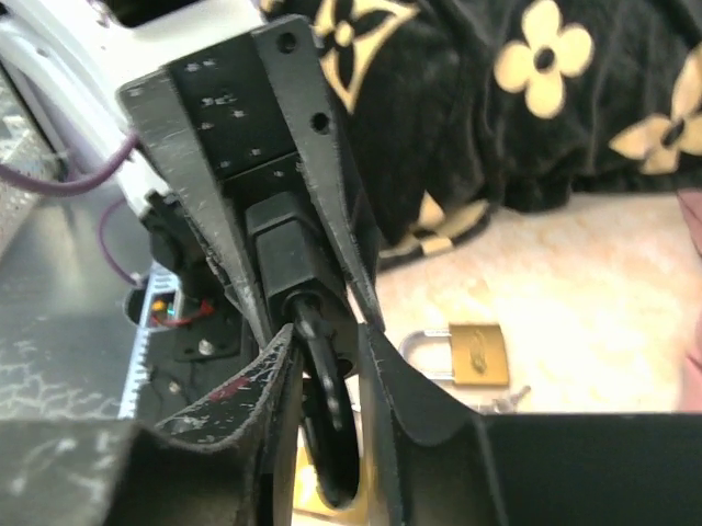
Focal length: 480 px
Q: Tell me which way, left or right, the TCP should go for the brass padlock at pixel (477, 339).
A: right
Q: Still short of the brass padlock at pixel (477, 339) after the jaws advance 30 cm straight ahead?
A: no
